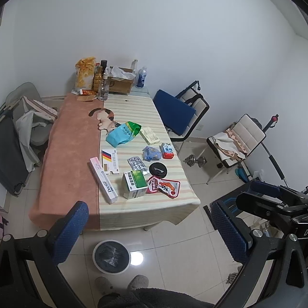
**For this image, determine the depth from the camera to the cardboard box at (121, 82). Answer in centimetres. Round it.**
~92 centimetres.

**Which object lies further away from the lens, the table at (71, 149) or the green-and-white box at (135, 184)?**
The table.

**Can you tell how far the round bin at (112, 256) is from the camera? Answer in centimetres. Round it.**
~80 centimetres.

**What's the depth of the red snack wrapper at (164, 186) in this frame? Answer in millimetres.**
~620 millimetres.

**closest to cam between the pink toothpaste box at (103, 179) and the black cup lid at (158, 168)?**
The pink toothpaste box.

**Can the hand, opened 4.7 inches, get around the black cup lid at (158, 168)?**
Yes.

